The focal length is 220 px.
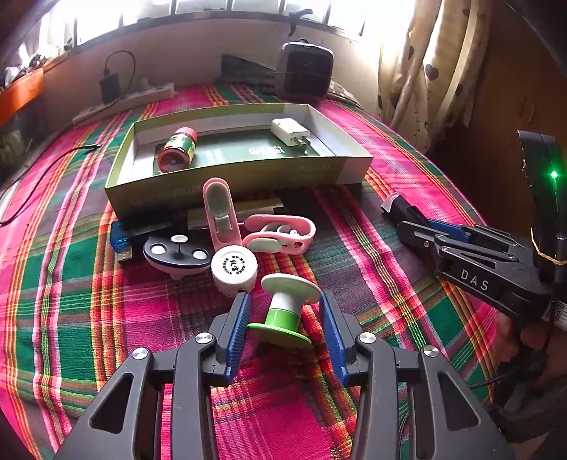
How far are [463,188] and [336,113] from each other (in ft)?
2.417

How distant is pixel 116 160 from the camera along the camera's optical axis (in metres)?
0.136

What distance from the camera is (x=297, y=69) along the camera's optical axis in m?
0.331

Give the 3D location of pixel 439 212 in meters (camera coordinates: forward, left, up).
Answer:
(0.224, -0.199, 0.036)

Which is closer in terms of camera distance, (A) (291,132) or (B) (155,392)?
(B) (155,392)

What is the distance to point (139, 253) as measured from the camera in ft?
0.437

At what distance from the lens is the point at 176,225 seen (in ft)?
0.462

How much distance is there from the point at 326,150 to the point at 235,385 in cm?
25.9

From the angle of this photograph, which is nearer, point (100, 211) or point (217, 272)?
point (217, 272)

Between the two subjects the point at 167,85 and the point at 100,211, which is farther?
the point at 167,85

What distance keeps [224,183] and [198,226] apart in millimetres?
38

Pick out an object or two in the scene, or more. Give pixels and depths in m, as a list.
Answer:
- box [271,174]: 0.168 m
- white charger [289,132]: 0.230 m
- dark disc [177,253]: 0.118 m
- green-and-white spool [284,311]: 0.103 m
- red-capped bottle [177,148]: 0.161 m
- white round cap [234,265]: 0.121 m

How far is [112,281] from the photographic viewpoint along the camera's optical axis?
0.382ft

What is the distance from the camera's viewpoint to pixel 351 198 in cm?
20.4

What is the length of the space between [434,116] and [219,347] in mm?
946

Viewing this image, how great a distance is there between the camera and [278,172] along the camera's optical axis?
0.557ft

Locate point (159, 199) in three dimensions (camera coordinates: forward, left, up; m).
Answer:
(0.140, 0.091, 0.031)

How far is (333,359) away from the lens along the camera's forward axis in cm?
8.0
